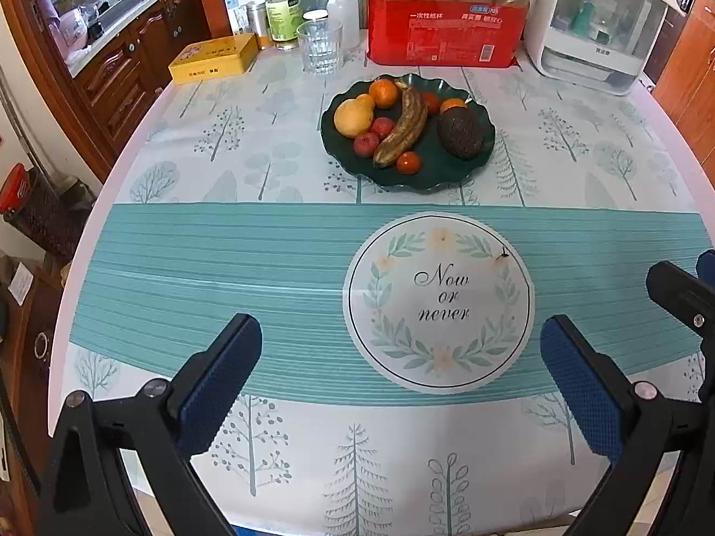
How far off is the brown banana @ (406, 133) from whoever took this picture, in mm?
421 millimeters

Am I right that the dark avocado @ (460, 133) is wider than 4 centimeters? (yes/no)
yes

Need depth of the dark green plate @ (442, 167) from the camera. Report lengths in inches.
17.0 inches

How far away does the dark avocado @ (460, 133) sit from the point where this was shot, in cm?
40.8 centimeters

